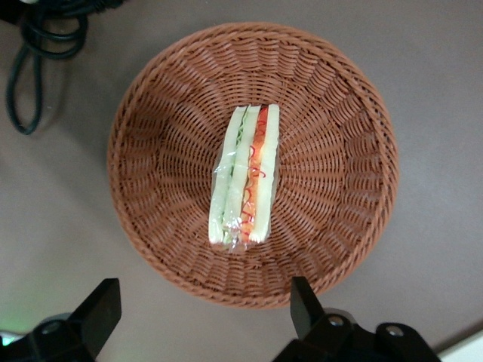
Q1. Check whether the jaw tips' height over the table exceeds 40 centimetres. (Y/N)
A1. N

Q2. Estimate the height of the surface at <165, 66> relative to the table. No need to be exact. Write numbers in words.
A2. five centimetres

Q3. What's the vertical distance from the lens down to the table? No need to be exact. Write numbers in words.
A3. thirty-four centimetres

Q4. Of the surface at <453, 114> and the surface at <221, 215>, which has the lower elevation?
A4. the surface at <453, 114>

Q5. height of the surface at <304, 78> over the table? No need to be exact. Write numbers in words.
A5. two centimetres

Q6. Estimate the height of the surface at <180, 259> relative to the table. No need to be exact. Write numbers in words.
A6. three centimetres

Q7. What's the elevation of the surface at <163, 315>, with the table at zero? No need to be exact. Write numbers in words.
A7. zero centimetres

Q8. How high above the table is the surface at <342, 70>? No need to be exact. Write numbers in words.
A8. five centimetres

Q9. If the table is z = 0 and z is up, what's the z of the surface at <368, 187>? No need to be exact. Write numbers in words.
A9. four centimetres

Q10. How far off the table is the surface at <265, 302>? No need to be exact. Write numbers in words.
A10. five centimetres

